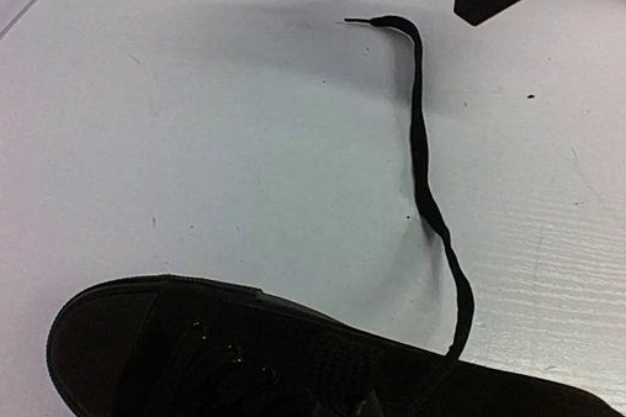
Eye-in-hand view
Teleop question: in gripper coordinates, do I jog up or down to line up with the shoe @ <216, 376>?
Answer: down
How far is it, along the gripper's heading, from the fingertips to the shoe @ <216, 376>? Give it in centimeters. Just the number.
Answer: 2.7
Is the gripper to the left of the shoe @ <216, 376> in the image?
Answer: nope
